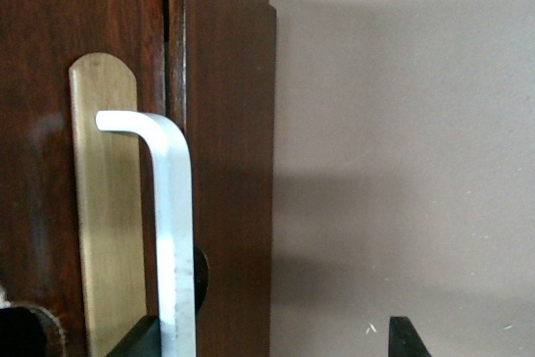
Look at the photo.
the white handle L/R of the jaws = Left.
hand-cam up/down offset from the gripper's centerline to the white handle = Up 0.085 m.
